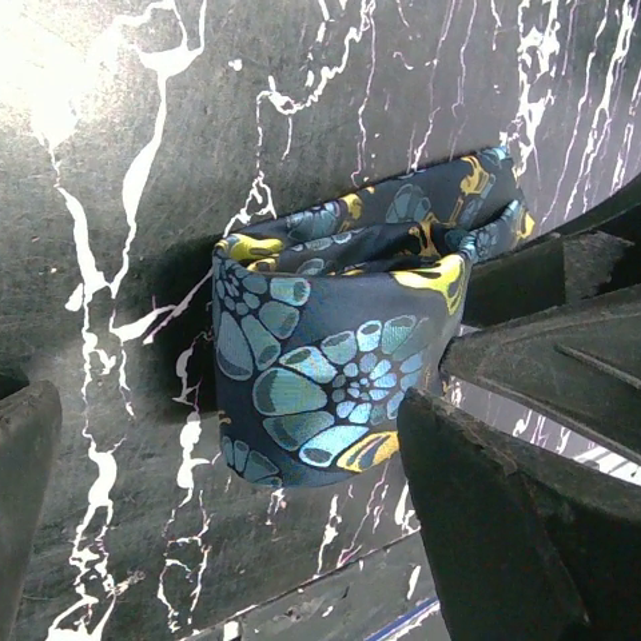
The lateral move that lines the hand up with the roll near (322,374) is 1 inch to the right.
